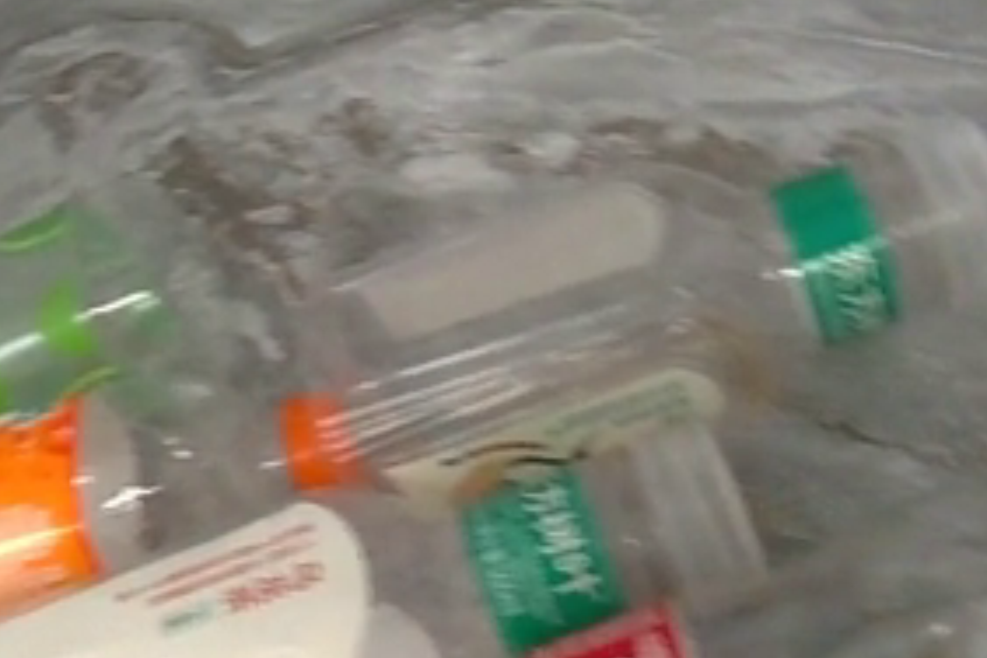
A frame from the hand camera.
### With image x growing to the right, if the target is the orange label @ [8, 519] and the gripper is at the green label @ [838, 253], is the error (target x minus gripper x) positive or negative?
negative

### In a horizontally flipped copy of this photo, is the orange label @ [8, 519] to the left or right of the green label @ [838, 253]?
right

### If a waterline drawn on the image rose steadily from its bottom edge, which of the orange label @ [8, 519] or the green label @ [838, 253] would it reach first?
the orange label

